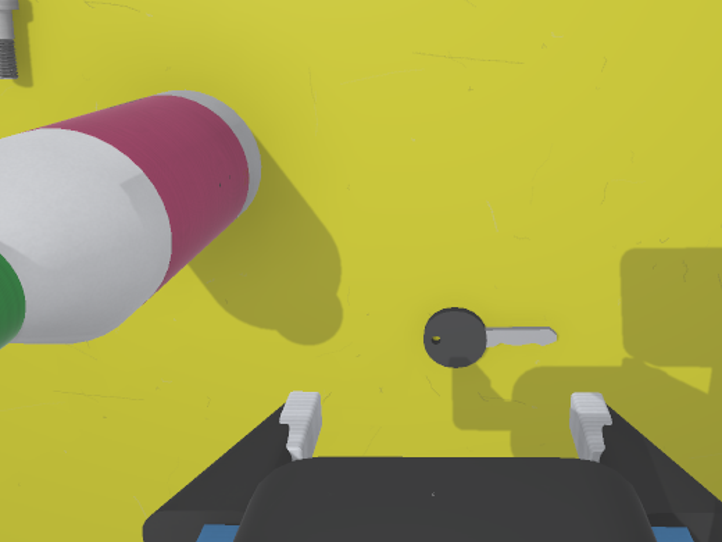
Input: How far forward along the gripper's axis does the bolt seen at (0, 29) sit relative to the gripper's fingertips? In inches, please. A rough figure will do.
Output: Looking down the gripper's axis, the fingertips are behind the bolt seen at (0, 29) by 4in.
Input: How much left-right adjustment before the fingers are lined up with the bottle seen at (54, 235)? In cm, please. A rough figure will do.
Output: The side offset from the fingertips to the bottle seen at (54, 235) works out to 9cm to the left.
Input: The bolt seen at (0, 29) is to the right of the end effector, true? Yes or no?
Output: No.
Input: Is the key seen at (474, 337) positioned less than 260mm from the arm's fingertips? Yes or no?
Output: Yes.
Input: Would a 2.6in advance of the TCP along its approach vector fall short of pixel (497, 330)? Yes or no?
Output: Yes.
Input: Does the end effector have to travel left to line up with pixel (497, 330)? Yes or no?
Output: No.
